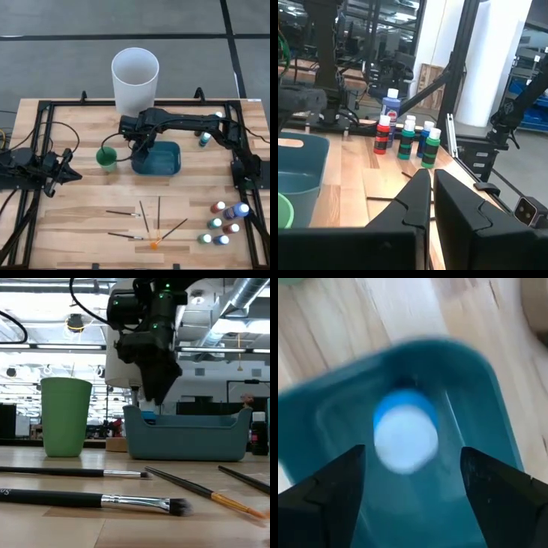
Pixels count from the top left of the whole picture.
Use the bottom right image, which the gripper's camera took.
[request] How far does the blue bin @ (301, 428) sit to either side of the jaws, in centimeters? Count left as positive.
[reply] 8.2
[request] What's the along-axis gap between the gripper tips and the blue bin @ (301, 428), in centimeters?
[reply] 7.8
